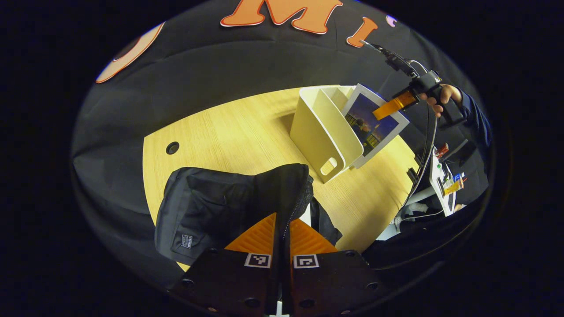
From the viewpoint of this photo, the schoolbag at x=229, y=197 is 31.1cm away.
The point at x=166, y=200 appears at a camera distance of 25.0cm.
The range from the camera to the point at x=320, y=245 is 8.3cm.
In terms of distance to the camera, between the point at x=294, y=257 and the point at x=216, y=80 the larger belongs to the point at x=216, y=80.
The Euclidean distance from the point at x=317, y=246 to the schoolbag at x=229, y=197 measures 27.4cm.
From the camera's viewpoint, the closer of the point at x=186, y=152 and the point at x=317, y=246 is the point at x=317, y=246.
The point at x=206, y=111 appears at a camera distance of 50.4cm.
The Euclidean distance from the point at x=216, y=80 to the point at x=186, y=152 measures 30.0cm.
